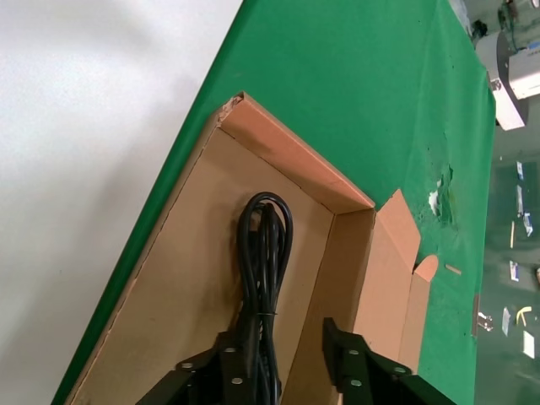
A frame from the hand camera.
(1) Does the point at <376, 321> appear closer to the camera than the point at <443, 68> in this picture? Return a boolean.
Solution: true
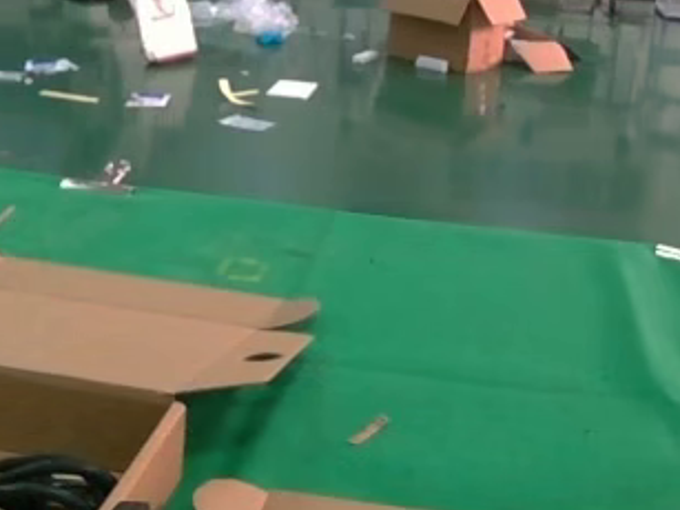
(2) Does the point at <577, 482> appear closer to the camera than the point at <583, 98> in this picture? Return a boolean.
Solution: true
